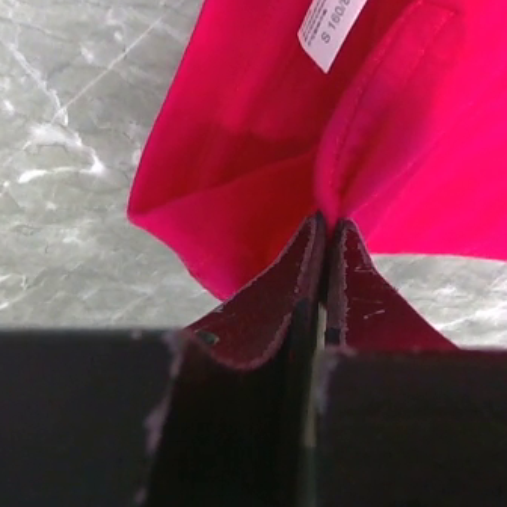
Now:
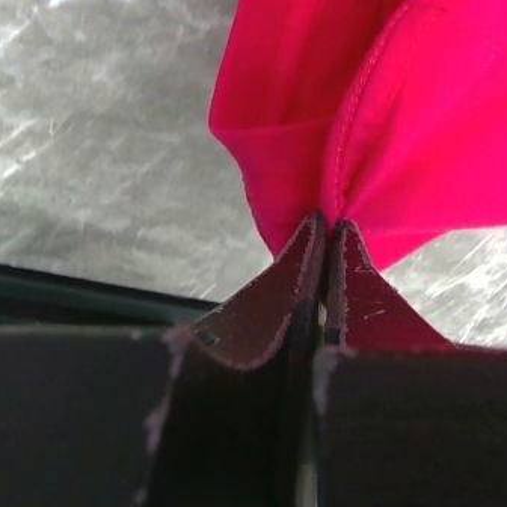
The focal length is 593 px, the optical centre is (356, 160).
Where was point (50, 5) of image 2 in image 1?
[21, 180]
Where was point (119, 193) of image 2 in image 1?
hidden
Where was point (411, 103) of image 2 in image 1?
hidden
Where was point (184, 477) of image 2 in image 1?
on the gripper
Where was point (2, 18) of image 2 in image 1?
out of view
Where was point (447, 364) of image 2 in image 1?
on the gripper
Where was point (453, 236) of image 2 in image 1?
hidden
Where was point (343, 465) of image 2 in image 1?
on the gripper
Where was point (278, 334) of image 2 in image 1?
on the gripper
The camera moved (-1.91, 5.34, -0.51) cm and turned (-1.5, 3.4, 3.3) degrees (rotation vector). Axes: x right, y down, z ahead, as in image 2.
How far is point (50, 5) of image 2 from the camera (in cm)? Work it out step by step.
In image 1: (21, 180)
Lens distortion: small
With the camera's turn undone = (21, 180) rotated by (1.5, -3.4, -3.3) degrees = (-25, 186)
Disparity in y = 186 − 5 = 181 px
Pixels from centre = 186 − 160 = 26 px
Depth = (focal length × move down − pixels from centre × move ahead) ÷ disparity = (593 × 5.34 − 26 × (-0.51)) ÷ 181 = (3166.62 − (-13.26)) ÷ 181 = 3179.88 ÷ 181 = 17.6 cm
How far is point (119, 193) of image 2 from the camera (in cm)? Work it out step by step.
In image 1: hidden, so can't triangulate
Depth ≈ 22.0 cm
